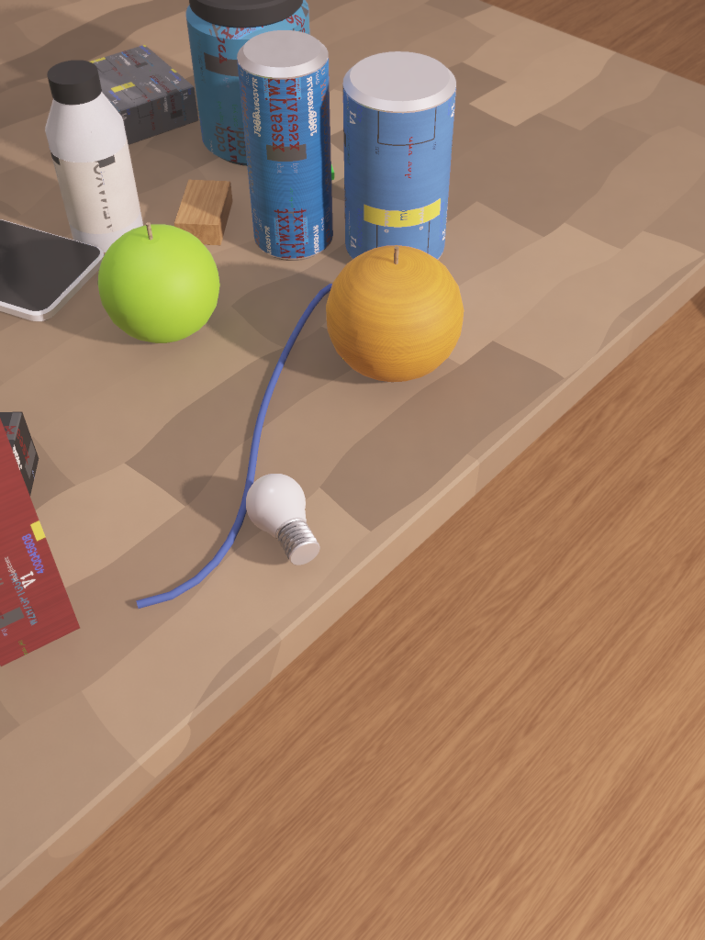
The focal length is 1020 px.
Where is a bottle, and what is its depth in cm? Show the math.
Location: (90, 156)
Edge pixels: (53, 164), (128, 146)
Span in the image = √((128 - 53)² + (164 - 146)²) = 77 px
Real span ≈ 4.8 cm
Distance from the camera = focal length · real span / span in the image = 1020 · 4.8 / 77 = 63.6 cm
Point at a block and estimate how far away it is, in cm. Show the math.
Location: (206, 210)
Edge pixels: (180, 203), (227, 215)
Span in the image = √((227 - 180)² + (215 - 203)²) = 49 px
Real span ≈ 3.3 cm
Distance from the camera = focal length · real span / span in the image = 1020 · 3.3 / 49 = 68.7 cm
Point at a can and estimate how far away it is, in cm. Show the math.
Location: (287, 142)
Edge pixels: (281, 30), (289, 259)
Span in the image = √((289 - 281)² + (259 - 30)²) = 229 px
Real span ≈ 13.9 cm
Distance from the camera = focal length · real span / span in the image = 1020 · 13.9 / 229 = 61.9 cm
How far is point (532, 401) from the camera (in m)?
0.589
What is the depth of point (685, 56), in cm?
228.1
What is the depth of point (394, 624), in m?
1.306
